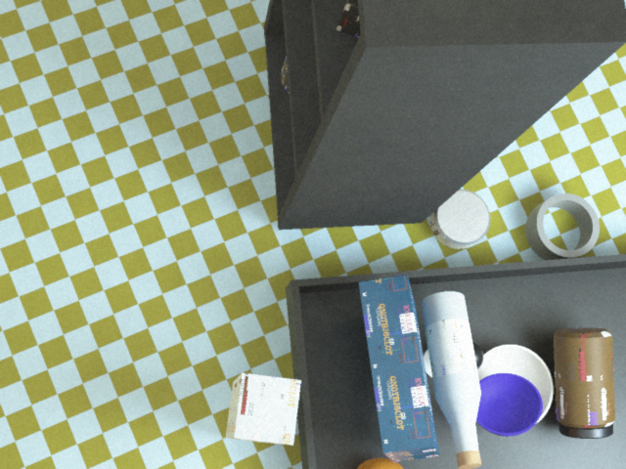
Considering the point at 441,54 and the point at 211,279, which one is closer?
the point at 441,54

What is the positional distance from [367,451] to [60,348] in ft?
1.475

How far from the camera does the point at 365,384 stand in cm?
137.8

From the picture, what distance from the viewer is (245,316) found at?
1.378 m

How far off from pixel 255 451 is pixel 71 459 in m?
0.248

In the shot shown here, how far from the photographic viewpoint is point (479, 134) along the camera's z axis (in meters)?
1.006

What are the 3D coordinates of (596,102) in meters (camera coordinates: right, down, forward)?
(0.444, -0.208, 1.520)

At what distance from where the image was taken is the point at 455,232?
4.622 ft

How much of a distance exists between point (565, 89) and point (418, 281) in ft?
1.816

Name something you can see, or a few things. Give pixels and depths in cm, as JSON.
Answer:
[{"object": "box", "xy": [398, 369], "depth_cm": 118.3}]

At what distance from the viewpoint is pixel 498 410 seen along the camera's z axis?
1.349 meters

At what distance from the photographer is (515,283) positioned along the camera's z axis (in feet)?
4.720

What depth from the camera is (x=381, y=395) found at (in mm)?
1177

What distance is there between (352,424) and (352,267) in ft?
0.739

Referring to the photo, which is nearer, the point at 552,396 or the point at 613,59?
the point at 552,396

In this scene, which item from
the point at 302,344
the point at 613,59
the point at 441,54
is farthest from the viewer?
the point at 613,59

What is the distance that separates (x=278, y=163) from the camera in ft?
4.631

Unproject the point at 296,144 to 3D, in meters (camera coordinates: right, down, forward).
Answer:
(-0.020, -0.111, 1.190)
